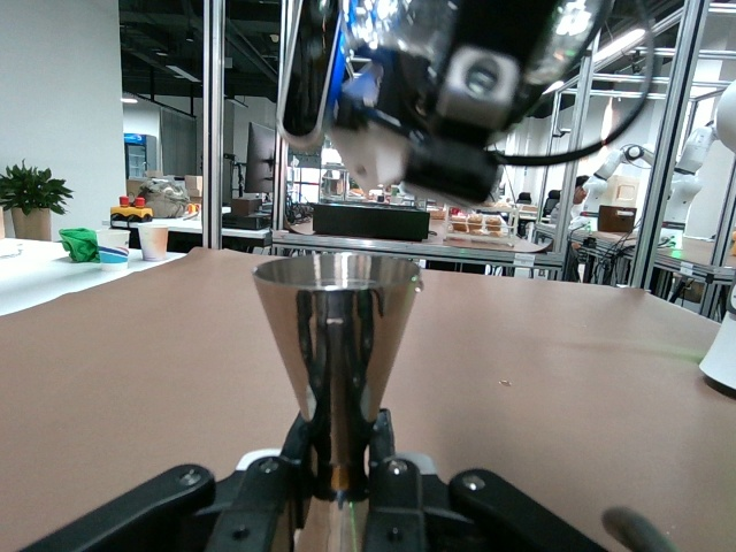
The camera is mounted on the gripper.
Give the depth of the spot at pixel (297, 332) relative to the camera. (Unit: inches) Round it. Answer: 4 in
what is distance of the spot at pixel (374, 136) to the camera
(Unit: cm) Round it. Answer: 23 cm
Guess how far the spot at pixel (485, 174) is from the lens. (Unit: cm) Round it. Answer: 20 cm
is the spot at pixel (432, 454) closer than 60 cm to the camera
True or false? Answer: True
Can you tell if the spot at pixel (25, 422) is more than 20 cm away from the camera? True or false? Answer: True
